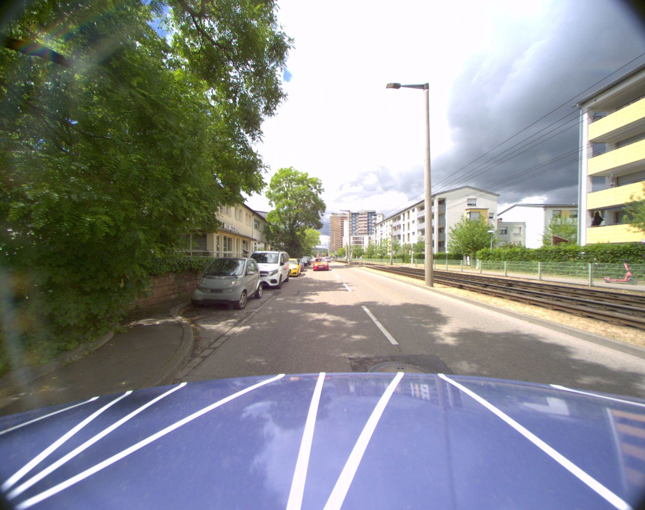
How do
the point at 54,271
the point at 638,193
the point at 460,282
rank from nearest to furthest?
1. the point at 54,271
2. the point at 460,282
3. the point at 638,193

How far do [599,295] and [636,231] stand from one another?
21.4 feet

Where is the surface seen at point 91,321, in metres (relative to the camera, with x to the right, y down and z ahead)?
(-3.24, 0.93, 3.24)

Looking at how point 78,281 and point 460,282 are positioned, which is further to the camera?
point 460,282

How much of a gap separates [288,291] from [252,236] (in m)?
18.1

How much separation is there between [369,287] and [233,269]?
23.3 feet

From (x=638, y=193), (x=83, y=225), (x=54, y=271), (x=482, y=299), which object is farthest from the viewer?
(x=638, y=193)

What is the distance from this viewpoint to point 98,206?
103 inches

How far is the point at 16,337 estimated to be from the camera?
3400 mm

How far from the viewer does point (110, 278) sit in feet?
9.65

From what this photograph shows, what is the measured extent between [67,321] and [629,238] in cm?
2775

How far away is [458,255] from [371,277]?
29847 millimetres

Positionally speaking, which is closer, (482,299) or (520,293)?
(482,299)

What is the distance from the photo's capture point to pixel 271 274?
1082 cm

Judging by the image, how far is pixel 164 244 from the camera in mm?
3455

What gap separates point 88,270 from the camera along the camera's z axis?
3176mm

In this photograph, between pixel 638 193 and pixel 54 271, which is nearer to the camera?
pixel 54 271

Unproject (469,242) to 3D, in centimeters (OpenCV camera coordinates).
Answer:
(1718, -146, 2694)

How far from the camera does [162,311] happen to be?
6.46m

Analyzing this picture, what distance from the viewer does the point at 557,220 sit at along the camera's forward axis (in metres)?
38.3

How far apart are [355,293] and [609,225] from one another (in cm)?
2367

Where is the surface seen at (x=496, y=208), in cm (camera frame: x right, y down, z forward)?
(3373, -898, 4471)

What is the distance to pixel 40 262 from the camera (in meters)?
2.87
